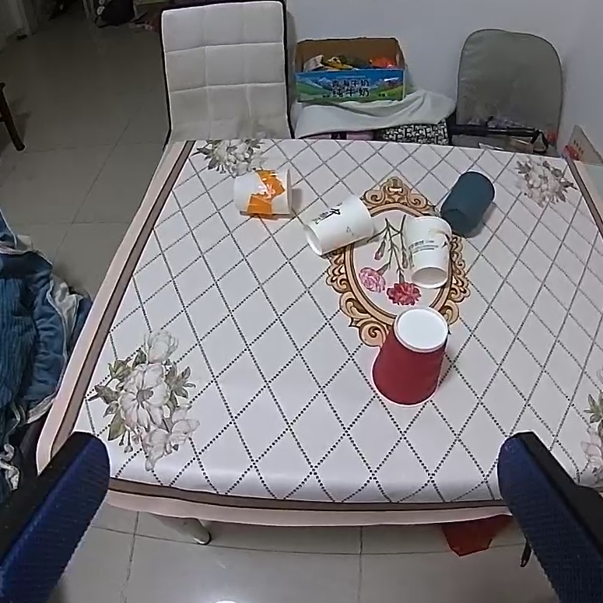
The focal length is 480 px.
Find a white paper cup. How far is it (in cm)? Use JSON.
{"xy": [342, 225], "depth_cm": 70.1}
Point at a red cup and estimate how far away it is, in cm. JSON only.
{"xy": [407, 362], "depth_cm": 51.4}
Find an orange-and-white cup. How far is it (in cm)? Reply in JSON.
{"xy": [260, 193], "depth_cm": 74.4}
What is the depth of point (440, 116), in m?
1.429
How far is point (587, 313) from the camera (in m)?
0.655
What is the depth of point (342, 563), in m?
1.077
